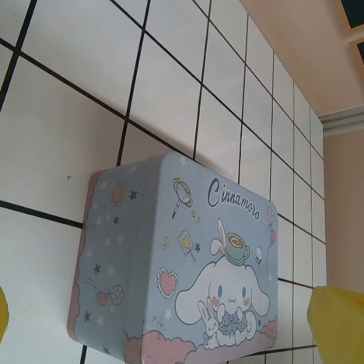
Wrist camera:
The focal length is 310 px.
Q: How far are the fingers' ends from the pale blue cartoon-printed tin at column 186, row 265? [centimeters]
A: ~9.7cm
